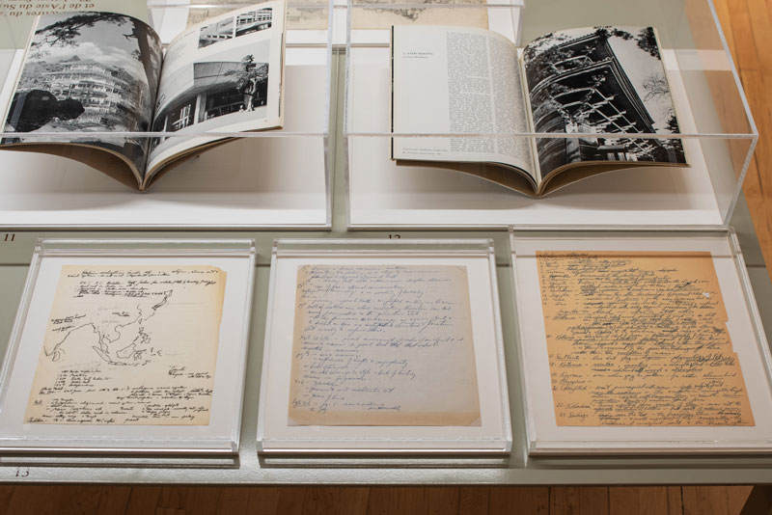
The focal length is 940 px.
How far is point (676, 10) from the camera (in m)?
1.288
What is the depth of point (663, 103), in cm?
120.3
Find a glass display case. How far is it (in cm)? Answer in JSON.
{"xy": [383, 349], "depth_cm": 108.0}
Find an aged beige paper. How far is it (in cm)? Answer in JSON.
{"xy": [639, 340], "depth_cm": 108.8}
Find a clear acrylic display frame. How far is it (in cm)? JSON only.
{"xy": [374, 434], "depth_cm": 102.7}
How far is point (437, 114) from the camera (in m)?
1.174
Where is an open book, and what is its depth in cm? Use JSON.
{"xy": [533, 103], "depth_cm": 122.4}
